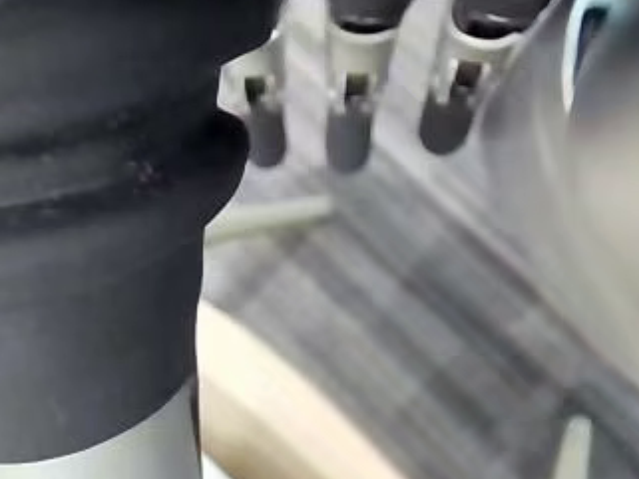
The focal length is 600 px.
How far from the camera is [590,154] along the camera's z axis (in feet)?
0.503

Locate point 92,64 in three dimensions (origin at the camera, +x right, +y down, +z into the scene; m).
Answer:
(-0.018, -0.014, 0.048)

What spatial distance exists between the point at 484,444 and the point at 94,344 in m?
0.648

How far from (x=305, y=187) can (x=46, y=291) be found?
2.098ft

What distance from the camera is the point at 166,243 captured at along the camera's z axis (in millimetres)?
62

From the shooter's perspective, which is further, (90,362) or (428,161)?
(428,161)

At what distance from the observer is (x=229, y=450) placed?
27.2 centimetres

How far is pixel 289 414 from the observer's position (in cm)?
26.1

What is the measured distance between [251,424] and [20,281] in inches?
8.83

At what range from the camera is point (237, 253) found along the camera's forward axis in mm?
747

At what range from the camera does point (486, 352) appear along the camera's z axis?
62.5cm

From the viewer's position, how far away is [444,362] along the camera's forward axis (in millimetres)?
649

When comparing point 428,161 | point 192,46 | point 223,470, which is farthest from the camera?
point 428,161

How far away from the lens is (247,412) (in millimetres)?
267

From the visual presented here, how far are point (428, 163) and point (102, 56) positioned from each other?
0.590 meters

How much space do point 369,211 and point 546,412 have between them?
0.914 feet

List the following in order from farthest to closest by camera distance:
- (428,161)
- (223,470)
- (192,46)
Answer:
(428,161) > (223,470) > (192,46)

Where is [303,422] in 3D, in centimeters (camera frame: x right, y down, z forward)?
(-0.6, 7.8, 26.0)

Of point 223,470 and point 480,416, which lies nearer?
point 223,470

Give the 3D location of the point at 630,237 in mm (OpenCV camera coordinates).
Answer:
(78, 0, 147)

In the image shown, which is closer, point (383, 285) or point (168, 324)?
point (168, 324)

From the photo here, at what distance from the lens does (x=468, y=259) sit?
618 mm

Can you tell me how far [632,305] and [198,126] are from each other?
15.4 centimetres
